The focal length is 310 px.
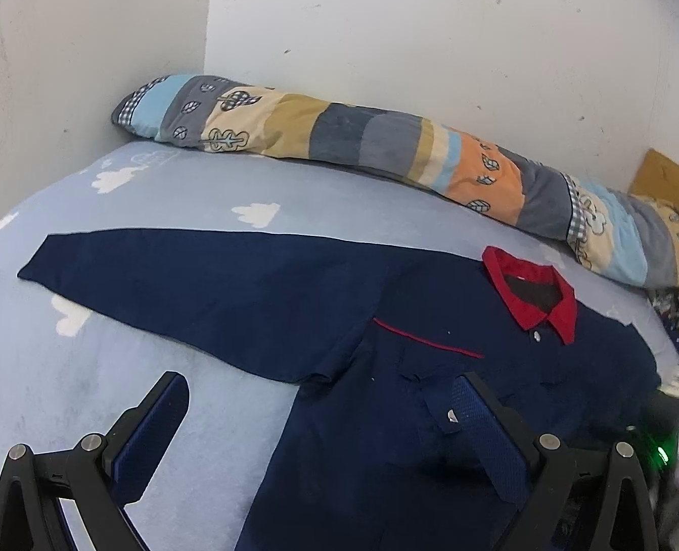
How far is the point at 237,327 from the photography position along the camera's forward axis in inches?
11.44

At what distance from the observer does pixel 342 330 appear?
0.298m

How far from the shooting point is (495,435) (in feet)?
0.245

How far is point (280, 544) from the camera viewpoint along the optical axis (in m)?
0.149

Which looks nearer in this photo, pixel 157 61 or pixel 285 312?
pixel 285 312

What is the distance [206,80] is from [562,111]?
123.7cm

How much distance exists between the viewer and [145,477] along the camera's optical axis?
0.062 meters

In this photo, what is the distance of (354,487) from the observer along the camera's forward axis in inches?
7.46

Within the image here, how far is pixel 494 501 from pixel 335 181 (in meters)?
0.611

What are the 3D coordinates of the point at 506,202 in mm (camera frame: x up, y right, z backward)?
(157, 360, -587)

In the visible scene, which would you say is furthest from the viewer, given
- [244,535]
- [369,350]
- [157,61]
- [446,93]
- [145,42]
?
[446,93]

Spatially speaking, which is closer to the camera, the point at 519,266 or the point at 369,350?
the point at 369,350

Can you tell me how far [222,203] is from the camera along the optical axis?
50.3 centimetres

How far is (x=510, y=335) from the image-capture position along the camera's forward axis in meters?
0.340

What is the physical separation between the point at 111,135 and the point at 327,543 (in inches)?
41.47

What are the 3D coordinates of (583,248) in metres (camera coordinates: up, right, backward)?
(0.065, 0.562, -0.550)

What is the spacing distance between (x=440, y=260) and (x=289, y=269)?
21.6 cm

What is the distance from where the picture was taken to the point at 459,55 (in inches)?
32.92

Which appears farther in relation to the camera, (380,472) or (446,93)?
(446,93)

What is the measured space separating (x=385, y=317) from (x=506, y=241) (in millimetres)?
400

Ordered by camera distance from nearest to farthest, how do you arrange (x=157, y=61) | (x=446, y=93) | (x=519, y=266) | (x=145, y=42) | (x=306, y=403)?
(x=306, y=403)
(x=519, y=266)
(x=145, y=42)
(x=157, y=61)
(x=446, y=93)

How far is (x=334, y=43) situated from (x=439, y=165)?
27.94 inches

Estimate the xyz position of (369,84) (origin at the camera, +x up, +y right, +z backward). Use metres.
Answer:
(0.696, 0.119, -0.979)
